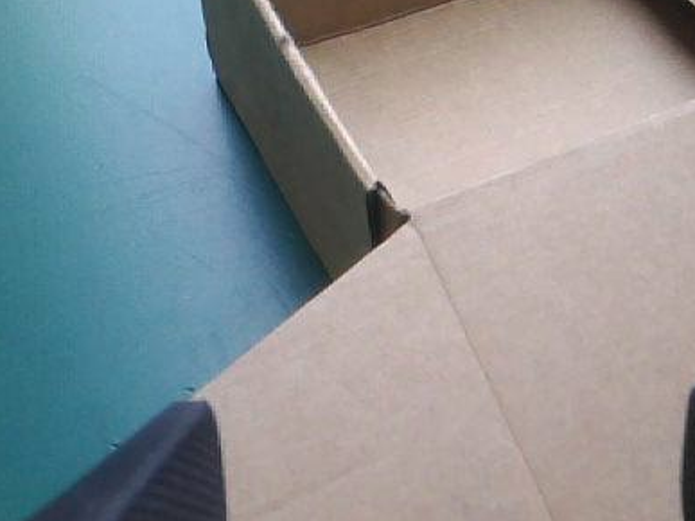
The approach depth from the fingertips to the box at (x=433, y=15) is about 0.367 m.
